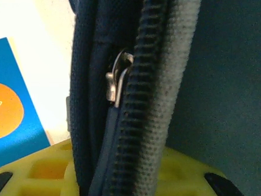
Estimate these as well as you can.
**Question:** Robot, how far are your fingertips from the metal slider at pixel <117, 78>? A rough figure will do.
**Answer:** Something like 5 cm.

